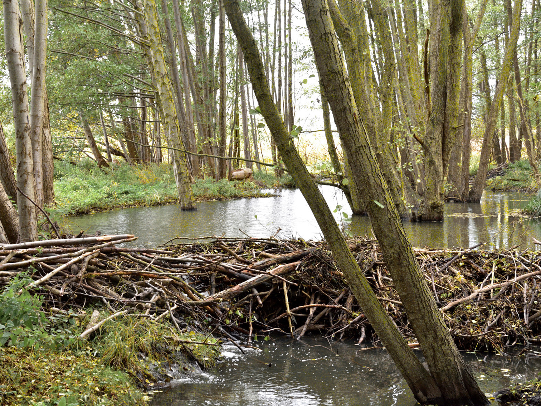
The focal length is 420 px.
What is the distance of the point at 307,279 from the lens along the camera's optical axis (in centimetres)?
458

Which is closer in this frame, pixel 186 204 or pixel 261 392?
pixel 261 392

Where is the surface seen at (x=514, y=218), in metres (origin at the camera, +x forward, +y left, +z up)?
(10.12, -5.83, -0.38)

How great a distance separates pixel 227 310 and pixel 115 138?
75.4ft

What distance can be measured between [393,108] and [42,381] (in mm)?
10964

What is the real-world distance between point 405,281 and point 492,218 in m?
9.37

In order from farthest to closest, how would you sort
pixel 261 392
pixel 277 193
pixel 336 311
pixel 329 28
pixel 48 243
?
pixel 277 193, pixel 336 311, pixel 48 243, pixel 261 392, pixel 329 28

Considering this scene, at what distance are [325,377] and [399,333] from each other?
41.5 inches

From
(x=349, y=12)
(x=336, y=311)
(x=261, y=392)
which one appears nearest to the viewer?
(x=261, y=392)

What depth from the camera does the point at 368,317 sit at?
8.52ft

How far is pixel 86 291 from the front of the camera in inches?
142

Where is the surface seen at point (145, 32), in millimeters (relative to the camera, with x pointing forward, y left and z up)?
(12953, 3844, 5226)

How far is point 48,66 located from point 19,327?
16329 millimetres

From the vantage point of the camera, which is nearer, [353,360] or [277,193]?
[353,360]

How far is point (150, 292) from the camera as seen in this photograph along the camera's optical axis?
13.0 feet

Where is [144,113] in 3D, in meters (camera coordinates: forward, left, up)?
(24.98, 7.46, 5.28)

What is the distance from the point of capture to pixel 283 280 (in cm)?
438

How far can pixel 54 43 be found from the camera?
15802 mm

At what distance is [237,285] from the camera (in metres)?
4.39

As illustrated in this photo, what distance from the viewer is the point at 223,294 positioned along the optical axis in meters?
4.29

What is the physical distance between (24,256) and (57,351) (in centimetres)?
117

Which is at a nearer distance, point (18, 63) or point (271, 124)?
point (271, 124)

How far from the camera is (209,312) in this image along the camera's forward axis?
4.26 metres
